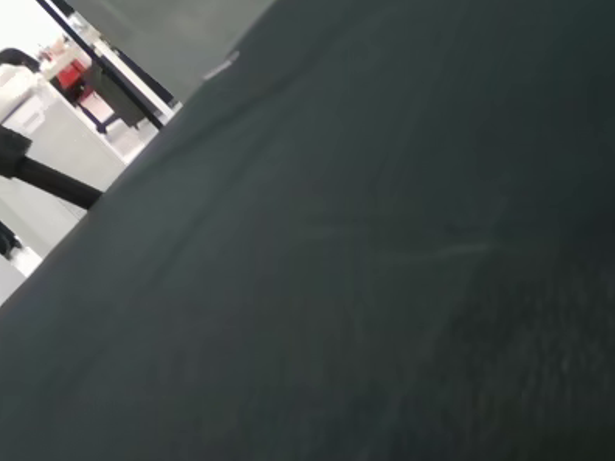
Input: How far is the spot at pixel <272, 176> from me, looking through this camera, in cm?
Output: roughly 43.8 cm
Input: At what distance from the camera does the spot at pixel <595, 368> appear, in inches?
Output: roughly 6.8 in
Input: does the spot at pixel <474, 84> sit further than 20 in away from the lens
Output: no
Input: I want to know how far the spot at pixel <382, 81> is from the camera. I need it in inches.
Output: roughly 16.9 in
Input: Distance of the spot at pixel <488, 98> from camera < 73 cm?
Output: yes
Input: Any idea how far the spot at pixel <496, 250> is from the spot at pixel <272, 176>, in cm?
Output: roughly 21.6 cm
